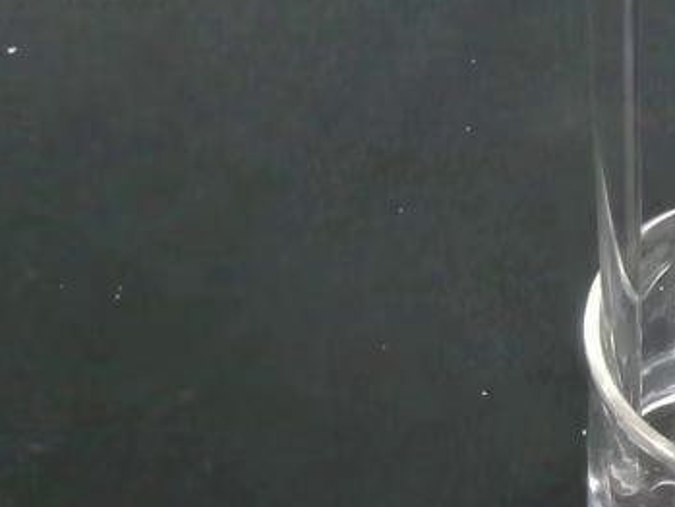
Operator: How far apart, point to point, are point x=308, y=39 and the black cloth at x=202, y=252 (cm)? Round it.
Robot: Roughly 10 centimeters.
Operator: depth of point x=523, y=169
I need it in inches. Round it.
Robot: Roughly 16 inches from the viewpoint.
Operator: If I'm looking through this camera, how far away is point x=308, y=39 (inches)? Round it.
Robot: Around 18 inches.
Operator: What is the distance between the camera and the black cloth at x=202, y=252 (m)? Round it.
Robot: The depth is 0.39 meters.
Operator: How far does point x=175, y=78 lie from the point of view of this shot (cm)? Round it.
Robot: 44 centimeters from the camera.
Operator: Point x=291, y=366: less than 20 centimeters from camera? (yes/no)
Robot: No.
